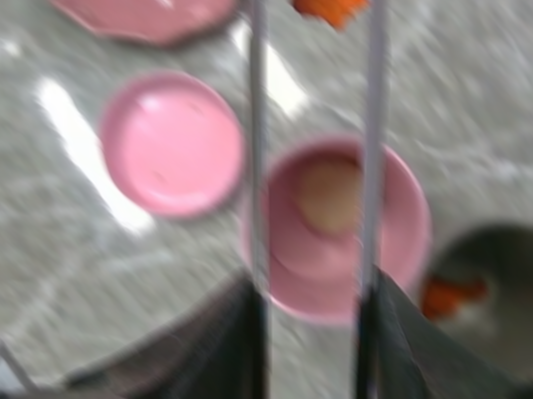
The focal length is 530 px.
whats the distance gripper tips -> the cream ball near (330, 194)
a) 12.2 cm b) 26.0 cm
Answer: b
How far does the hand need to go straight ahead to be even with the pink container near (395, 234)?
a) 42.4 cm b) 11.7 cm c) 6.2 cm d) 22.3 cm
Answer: b
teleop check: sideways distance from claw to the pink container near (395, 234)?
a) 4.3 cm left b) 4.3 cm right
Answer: b
